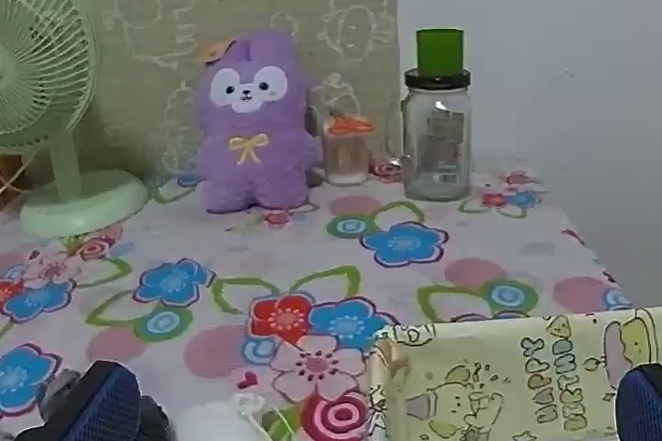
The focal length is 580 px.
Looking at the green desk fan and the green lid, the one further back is the green lid.
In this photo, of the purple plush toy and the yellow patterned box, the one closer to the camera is the yellow patterned box.
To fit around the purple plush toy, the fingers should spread 122mm.
